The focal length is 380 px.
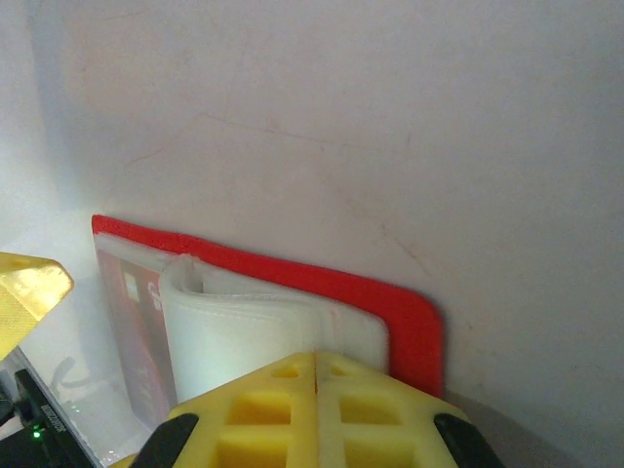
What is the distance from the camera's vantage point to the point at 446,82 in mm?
65

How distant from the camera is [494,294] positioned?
68mm

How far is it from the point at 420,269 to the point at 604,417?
3.7 centimetres

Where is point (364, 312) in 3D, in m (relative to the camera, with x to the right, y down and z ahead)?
(0.012, 0.017, 0.085)

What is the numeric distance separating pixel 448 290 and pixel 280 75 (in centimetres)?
5.9

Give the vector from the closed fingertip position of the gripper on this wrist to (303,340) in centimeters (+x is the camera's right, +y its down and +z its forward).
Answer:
(-0.3, -0.7, 0.0)

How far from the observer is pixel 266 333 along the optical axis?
10.0 centimetres

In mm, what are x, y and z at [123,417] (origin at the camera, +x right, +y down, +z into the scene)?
(-110, 109, 224)

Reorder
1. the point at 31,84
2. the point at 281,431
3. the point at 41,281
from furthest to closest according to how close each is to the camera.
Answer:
the point at 31,84, the point at 41,281, the point at 281,431

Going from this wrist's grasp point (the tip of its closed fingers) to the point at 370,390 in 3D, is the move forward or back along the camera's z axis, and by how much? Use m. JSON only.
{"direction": "back", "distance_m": 0.022}

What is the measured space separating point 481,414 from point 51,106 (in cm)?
21.4

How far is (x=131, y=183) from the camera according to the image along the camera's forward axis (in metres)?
0.147

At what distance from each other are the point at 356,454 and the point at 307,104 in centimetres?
6.8

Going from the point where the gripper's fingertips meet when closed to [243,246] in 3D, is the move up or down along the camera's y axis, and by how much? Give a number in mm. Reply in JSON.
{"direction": "up", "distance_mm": 30}

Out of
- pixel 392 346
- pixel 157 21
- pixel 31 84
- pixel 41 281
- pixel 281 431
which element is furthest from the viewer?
pixel 31 84

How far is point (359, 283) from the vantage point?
8.5 cm

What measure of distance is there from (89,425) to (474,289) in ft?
1.055

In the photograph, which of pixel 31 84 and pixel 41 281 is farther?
pixel 31 84

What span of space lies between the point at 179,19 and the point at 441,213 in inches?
3.51

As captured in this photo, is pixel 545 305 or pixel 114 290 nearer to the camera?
pixel 545 305

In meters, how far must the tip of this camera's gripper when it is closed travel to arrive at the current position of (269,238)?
0.036

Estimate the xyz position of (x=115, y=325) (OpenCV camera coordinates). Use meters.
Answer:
(-0.093, 0.043, 0.181)

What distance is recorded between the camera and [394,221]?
7.7cm

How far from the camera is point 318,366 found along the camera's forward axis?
0.270 feet

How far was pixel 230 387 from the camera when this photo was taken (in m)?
0.073

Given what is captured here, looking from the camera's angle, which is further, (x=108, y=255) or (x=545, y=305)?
(x=108, y=255)

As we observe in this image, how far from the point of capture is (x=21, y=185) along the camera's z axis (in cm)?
24.7
